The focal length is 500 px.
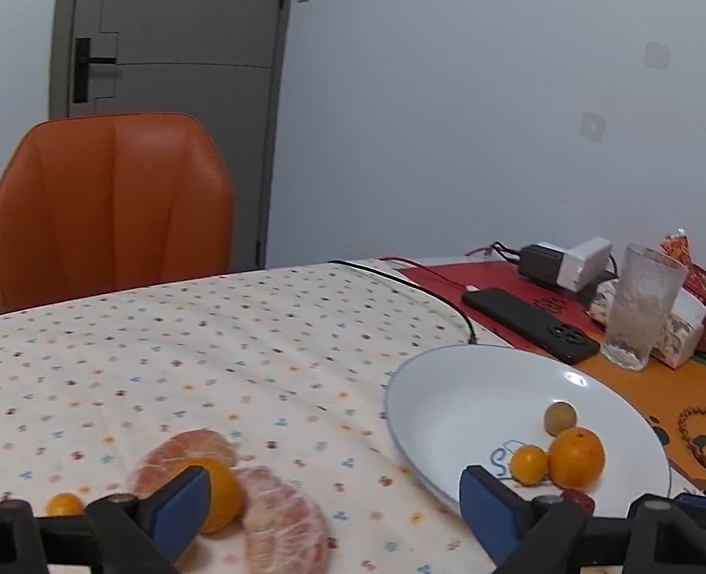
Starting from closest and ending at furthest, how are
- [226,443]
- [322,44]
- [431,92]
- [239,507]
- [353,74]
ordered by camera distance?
[239,507] → [226,443] → [431,92] → [353,74] → [322,44]

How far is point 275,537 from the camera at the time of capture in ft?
0.720

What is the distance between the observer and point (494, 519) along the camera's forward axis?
0.367 ft

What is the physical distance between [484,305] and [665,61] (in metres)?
0.615

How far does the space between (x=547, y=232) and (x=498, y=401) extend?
2.315 ft

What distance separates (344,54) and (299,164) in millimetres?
466

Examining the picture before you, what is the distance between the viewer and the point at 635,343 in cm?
46.2

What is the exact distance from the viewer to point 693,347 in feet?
1.706

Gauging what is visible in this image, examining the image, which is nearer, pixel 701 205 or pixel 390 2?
pixel 701 205

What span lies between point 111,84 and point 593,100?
1.489 meters

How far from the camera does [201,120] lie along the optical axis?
68.31 inches

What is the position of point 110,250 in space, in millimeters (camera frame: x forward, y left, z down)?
(902, 479, -84)

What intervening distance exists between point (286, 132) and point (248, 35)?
0.423m

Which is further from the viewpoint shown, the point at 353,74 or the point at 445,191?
the point at 353,74

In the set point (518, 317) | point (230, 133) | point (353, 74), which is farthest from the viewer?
point (230, 133)

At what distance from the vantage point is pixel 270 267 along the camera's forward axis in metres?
2.093

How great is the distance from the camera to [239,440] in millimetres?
303

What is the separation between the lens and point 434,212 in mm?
1249

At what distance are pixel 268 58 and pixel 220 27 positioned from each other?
9.25 inches

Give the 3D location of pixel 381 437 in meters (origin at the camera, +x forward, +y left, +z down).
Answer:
(0.325, -0.020, 0.102)

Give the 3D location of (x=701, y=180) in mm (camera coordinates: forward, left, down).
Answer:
(680, -589, -204)

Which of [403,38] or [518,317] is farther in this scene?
[403,38]

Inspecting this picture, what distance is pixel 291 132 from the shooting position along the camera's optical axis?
5.951 feet
